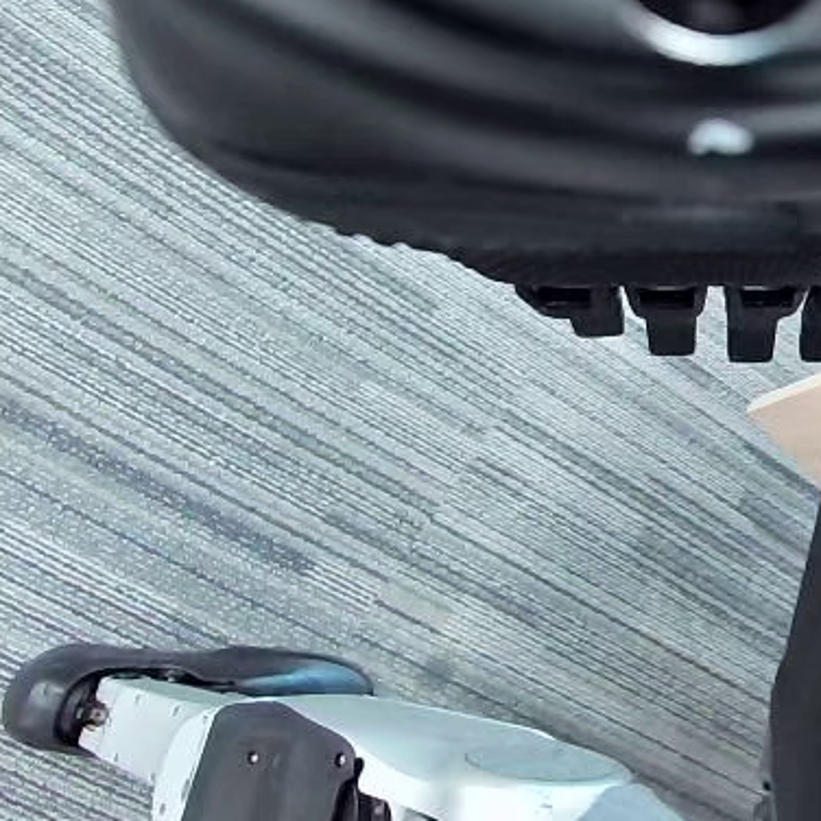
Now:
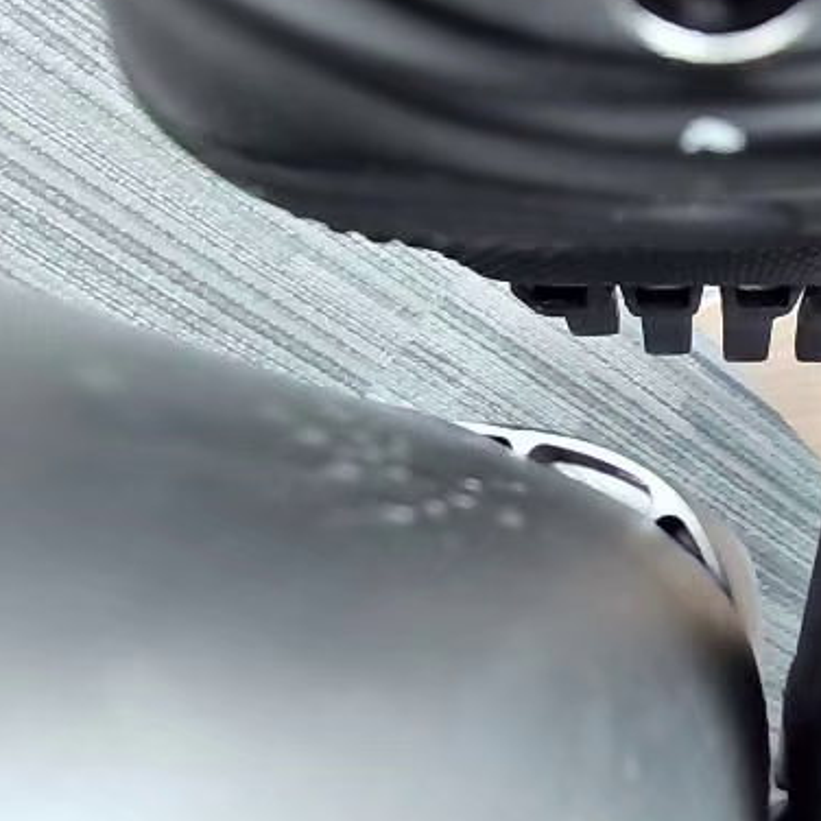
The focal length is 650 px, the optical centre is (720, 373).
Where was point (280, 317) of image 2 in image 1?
[354, 449]
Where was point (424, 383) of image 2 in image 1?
[489, 502]
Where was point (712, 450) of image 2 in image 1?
[769, 546]
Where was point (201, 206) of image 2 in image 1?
[280, 347]
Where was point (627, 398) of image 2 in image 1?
[683, 500]
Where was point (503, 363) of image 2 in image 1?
[563, 475]
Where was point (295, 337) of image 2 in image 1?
[368, 467]
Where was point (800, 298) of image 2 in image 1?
on the gripper
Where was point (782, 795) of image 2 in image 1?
on the gripper
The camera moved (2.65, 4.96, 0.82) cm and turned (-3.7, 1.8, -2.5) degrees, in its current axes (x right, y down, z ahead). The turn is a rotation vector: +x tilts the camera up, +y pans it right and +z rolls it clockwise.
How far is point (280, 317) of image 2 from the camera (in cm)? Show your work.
Same point in image 1: (354, 449)
Lens distortion: small
With the camera's turn undone = (354, 449) rotated by (3.7, -1.8, 2.5) degrees = (326, 391)
Shift in y = 391 - 317 = 74 px
Pixels from centre = 391 - 373 = 18 px
Depth = (focal length * move down - pixels from centre * move ahead) / shift = (650 * 4.96 - 18 * 0.82) / 74 = (3224 - 14.76) / 74 = 3209.24 / 74 = 43.4 cm
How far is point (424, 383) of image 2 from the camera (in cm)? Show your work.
Same point in image 1: (489, 502)
Lens distortion: small
With the camera's turn undone = (489, 502) rotated by (3.7, -1.8, 2.5) degrees = (464, 450)
Shift in y = 450 - 383 = 67 px
Pixels from centre = 450 - 373 = 77 px
Depth = (focal length * move down - pixels from centre * move ahead) / shift = (650 * 4.96 - 77 * 0.82) / 67 = (3224 - 63.14) / 67 = 3160.86 / 67 = 47.2 cm
